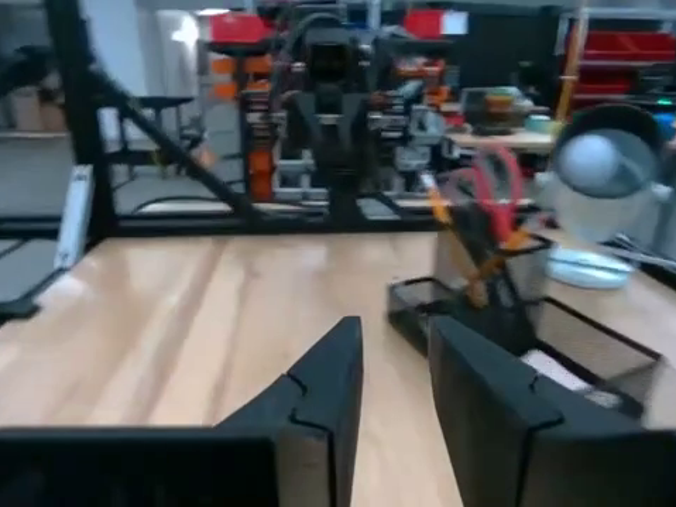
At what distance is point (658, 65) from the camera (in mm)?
3776

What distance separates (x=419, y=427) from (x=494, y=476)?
26.4 centimetres

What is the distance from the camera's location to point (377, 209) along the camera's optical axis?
71.4cm

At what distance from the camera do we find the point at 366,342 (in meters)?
0.417

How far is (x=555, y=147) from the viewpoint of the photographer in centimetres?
48.7

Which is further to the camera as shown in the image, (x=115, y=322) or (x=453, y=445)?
(x=115, y=322)

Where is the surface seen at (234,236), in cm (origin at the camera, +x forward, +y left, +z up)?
(68.3, 15.3, 2.5)

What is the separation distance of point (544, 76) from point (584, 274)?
177.14 inches

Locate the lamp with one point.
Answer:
(601,163)

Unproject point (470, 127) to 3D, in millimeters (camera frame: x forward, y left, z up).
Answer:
(2452, -720, 680)

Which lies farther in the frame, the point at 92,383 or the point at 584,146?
the point at 584,146

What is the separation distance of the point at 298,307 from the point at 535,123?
8.029 ft

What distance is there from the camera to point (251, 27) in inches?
91.56

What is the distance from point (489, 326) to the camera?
1.179ft

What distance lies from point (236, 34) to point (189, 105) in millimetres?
1741

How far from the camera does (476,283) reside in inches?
15.83

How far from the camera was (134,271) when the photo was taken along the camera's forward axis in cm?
56.2

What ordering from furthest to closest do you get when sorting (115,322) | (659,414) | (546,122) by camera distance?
(546,122), (115,322), (659,414)
